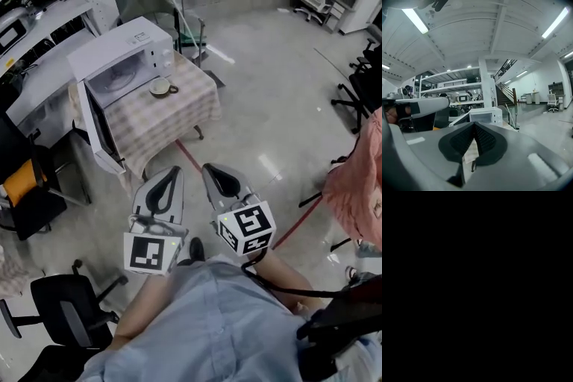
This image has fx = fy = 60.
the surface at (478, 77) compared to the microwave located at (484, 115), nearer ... The microwave located at (484, 115)
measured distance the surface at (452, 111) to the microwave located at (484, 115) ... 97 cm
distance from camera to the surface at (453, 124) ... 35 cm
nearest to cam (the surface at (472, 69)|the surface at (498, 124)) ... The surface at (498, 124)
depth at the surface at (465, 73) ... 157 cm
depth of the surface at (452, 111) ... 145 cm
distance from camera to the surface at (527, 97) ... 330 cm
